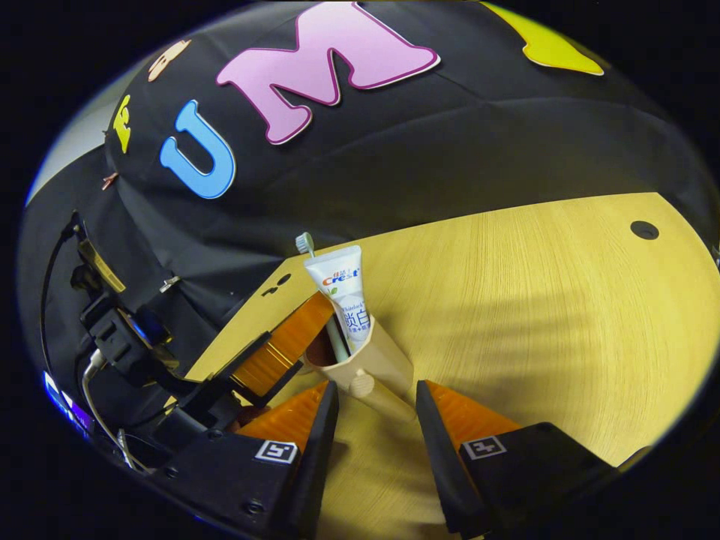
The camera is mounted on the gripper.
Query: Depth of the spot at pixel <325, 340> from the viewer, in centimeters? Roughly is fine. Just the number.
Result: 22
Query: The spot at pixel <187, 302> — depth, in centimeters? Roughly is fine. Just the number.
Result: 86
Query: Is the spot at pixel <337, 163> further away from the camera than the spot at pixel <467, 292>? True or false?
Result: True
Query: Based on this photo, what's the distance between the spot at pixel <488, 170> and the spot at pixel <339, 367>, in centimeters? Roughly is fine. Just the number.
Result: 40
